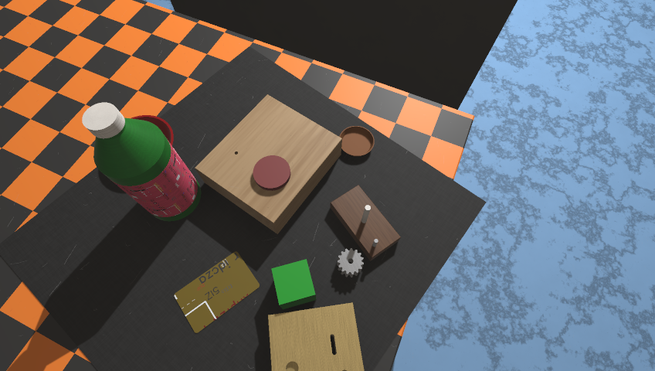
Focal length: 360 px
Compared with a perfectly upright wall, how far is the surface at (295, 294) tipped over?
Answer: 89°.
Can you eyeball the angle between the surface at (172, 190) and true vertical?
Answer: 0°.
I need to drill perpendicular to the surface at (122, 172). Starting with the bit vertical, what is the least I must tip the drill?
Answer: 58°.
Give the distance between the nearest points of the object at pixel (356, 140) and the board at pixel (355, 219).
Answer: 2 inches.
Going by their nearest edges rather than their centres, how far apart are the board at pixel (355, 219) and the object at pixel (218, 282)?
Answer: 5 inches.
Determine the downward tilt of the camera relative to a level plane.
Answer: 64°.
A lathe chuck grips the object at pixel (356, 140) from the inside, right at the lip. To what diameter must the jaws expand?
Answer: 2 inches.
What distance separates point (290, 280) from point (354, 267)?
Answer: 3 inches.
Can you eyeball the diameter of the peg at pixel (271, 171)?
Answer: 2 inches.
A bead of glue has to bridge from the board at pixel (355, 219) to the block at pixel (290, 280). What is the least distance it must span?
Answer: 3 inches.
